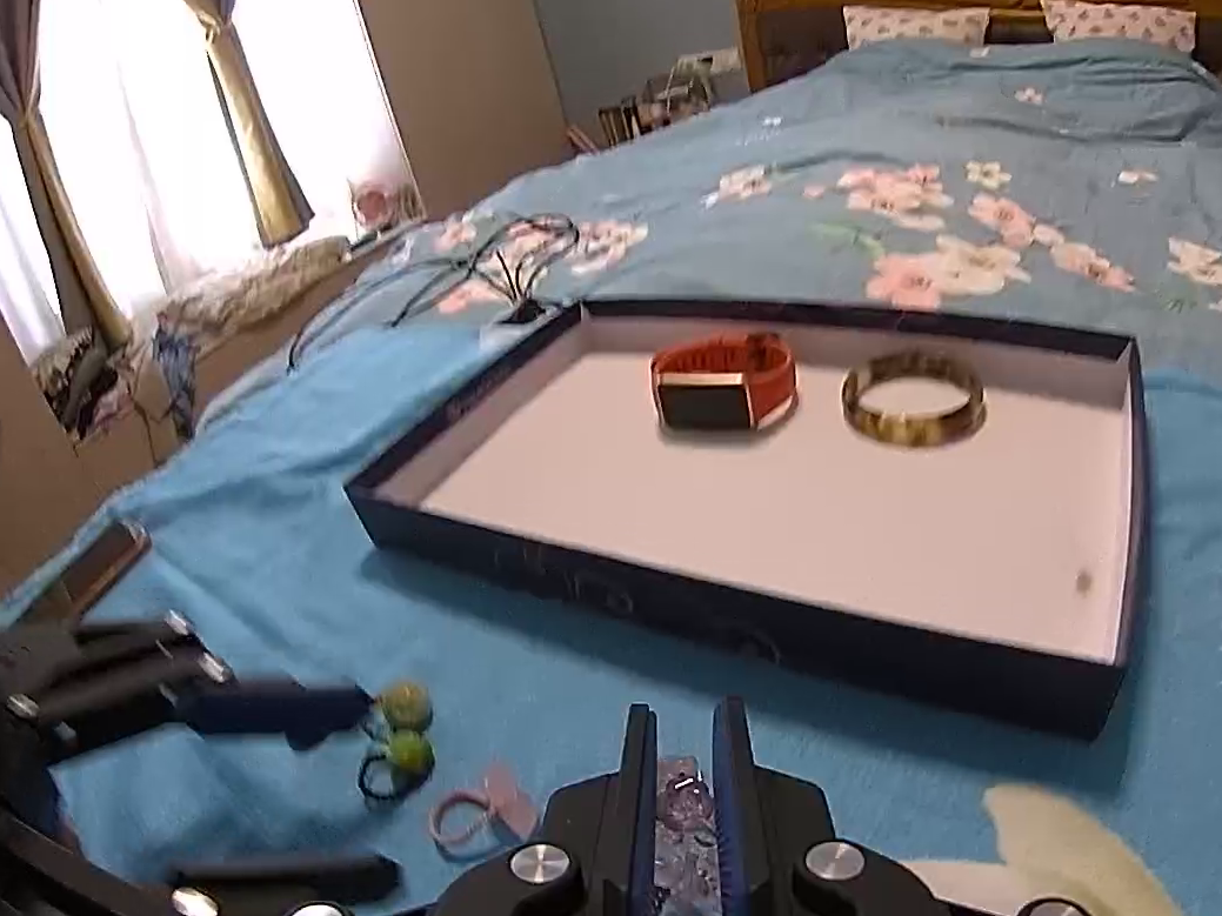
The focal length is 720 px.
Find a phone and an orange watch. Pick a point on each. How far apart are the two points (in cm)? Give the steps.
Phone: at (122, 543), depth ≈ 36.7 cm
Orange watch: at (723, 383), depth ≈ 29.7 cm
Offset across the image ≈ 38.4 cm
Depth offset = 36.7 − 29.7 = 7.0 cm
Straight-line distance = √(offset across the image² + depth offset²) = √(38.4² + 7.0²) = 39.0 cm
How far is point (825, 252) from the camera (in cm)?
57.0
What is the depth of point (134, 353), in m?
1.665
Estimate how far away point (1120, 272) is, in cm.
55.4
